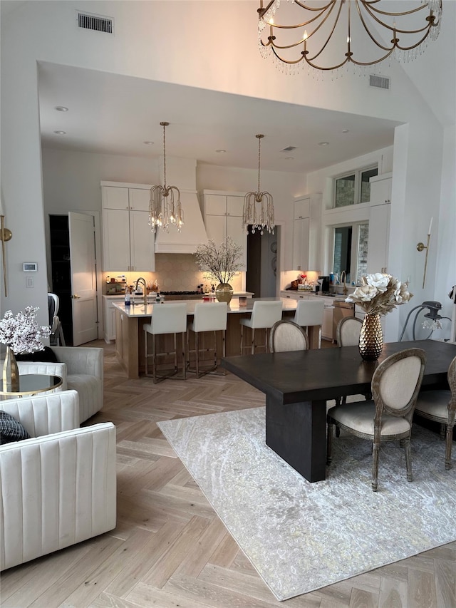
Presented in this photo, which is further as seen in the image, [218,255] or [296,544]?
[218,255]

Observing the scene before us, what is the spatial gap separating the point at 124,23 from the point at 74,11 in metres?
0.47

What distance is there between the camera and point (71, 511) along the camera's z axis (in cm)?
197

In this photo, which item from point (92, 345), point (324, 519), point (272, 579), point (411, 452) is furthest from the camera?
point (92, 345)

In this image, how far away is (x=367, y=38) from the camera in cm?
494

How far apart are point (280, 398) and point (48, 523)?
134 cm

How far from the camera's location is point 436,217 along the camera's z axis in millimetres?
5758

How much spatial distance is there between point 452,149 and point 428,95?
2.70 feet

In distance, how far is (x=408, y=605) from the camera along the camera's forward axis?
172cm

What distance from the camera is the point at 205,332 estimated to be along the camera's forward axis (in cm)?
550

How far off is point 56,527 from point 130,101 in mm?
4444

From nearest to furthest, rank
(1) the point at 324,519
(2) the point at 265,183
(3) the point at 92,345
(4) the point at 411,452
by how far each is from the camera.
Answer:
(1) the point at 324,519 → (4) the point at 411,452 → (3) the point at 92,345 → (2) the point at 265,183

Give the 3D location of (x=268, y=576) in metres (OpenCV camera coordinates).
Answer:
(0.19, 1.28, 1.87)

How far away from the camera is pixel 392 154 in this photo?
20.5 feet

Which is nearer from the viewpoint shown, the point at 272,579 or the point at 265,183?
the point at 272,579

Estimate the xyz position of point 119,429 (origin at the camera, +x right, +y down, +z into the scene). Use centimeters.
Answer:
(-95, 110, 349)

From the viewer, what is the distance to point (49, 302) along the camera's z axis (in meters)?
5.43

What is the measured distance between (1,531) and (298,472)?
1830 mm

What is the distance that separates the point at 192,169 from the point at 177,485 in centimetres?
617

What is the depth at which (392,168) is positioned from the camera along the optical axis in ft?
20.7

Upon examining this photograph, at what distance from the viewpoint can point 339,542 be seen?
209 cm

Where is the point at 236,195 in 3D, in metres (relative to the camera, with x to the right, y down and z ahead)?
(0.18, -2.18, 7.99)

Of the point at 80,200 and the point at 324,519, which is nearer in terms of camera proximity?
the point at 324,519
